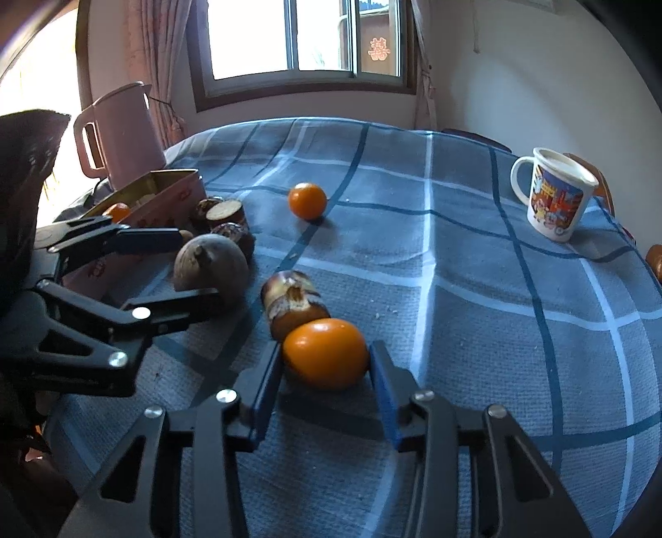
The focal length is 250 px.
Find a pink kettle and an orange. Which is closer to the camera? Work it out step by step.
Pink kettle: pixel (141, 157), depth ≈ 36.0 cm
Orange: pixel (325, 351), depth ≈ 10.3 cm
Comparison: 10.3 < 36.0
Answer: orange
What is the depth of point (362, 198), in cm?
26.5
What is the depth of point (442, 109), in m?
1.846
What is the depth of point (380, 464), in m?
0.090
